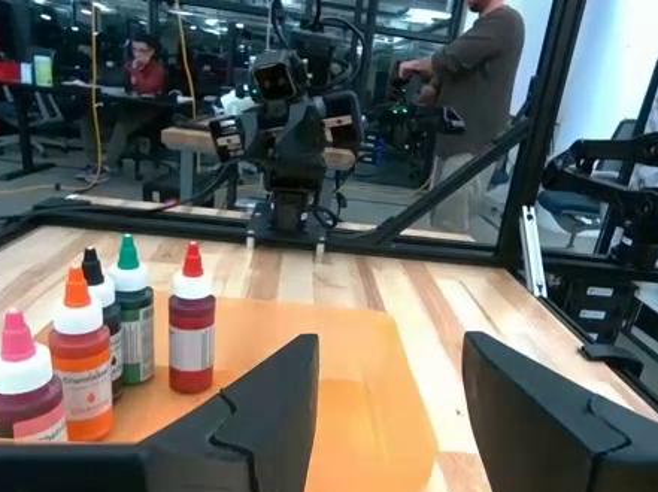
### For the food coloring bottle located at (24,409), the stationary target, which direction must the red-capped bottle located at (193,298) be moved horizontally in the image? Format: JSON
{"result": "left"}

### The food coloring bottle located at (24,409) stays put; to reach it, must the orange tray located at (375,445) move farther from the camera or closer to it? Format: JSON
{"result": "closer"}

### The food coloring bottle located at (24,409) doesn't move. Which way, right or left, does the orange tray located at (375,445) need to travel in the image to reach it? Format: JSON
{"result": "left"}

